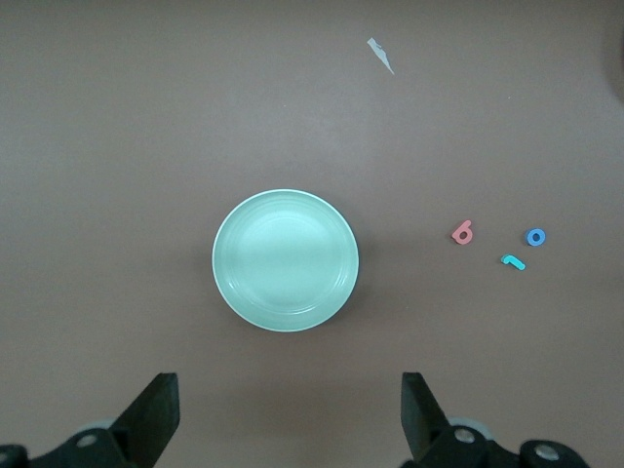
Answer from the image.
how much to nudge the hand left or right for the green plate near (285, 251)
Reply in plain English.
The lateral shift required before the jaws line up with the green plate near (285, 251) is 3.2 centimeters to the left.

Looking at this photo, what's the depth of the green plate near (285, 251)? Reply in plain English.
The photo places the green plate near (285, 251) at a depth of 53.3 centimeters.

